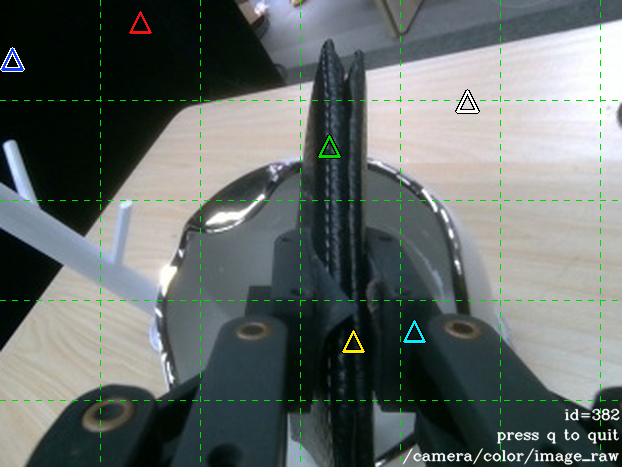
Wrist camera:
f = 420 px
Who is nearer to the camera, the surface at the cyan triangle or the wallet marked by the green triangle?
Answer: the surface at the cyan triangle
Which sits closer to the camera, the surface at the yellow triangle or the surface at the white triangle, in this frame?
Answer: the surface at the yellow triangle
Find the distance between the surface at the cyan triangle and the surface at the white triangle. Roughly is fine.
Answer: approx. 28 cm
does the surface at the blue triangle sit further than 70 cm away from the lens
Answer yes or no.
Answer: yes
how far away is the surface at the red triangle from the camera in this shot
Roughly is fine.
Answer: approx. 111 cm
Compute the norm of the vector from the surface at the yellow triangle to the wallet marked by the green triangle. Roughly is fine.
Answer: approx. 5 cm
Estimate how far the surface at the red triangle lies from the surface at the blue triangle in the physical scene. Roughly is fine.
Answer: approx. 35 cm
